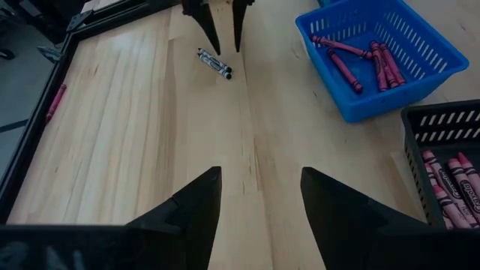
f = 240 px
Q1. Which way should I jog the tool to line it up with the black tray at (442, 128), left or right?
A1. For the black tray at (442, 128), it's right.

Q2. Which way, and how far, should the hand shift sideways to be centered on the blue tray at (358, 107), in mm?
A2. 104 millimetres right to line up with the blue tray at (358, 107).

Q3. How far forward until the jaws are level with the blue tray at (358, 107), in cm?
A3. 13.6 centimetres or so.

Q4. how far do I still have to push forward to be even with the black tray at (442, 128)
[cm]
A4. Around 11.5 centimetres to go.

